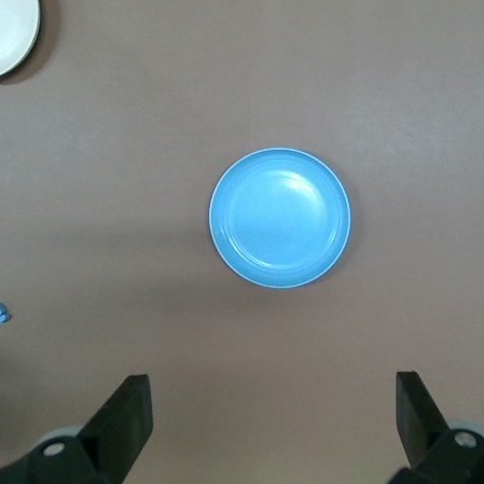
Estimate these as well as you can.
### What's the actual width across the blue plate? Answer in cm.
about 19.7 centimetres

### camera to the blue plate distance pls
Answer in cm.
about 59.9 centimetres

